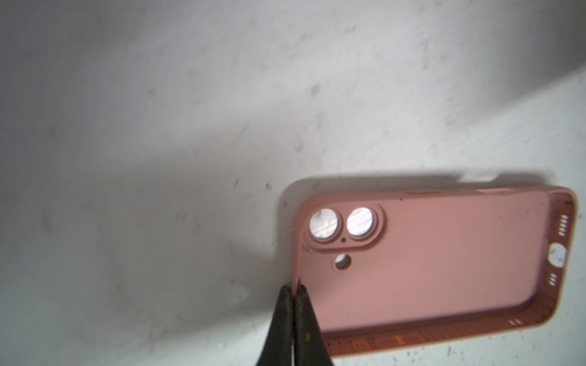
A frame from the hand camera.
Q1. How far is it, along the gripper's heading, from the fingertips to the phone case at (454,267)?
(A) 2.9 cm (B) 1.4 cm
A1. (B)

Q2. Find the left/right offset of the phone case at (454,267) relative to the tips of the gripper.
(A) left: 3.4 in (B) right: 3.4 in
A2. (B)

